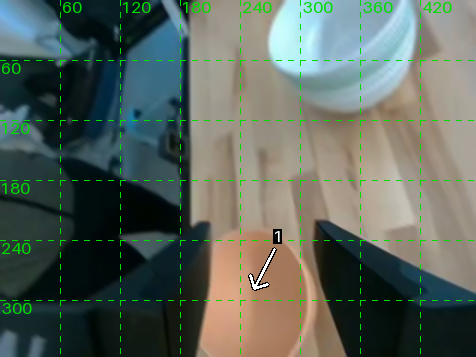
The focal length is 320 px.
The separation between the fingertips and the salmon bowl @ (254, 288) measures 0.31 m.
